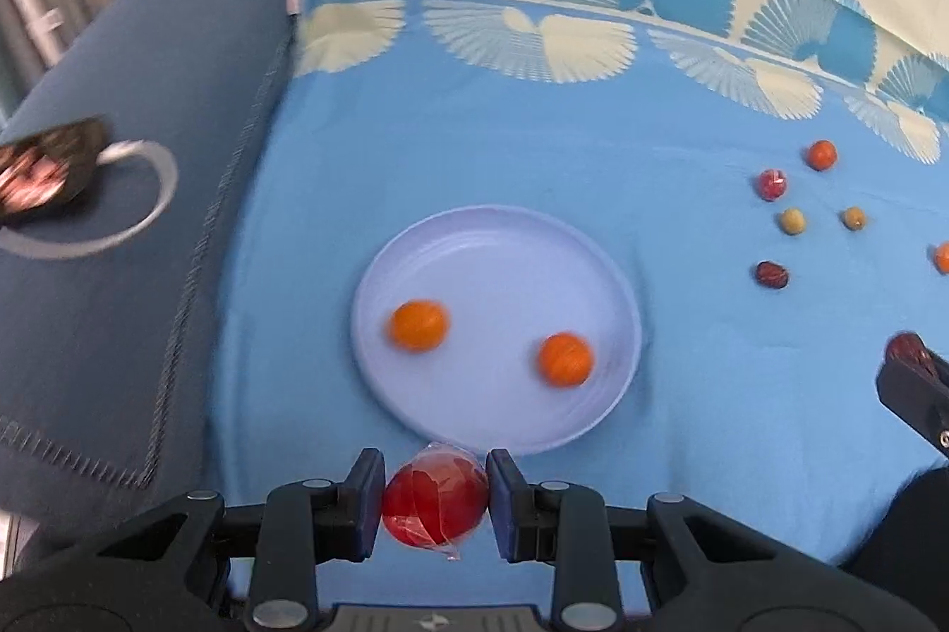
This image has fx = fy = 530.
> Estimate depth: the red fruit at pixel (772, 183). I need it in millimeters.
428
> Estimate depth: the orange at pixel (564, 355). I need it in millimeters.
333
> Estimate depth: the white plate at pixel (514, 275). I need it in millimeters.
387
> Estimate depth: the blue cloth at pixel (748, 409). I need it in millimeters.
338
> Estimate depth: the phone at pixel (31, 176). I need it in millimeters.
228
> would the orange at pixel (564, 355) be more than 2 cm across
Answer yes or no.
Yes.
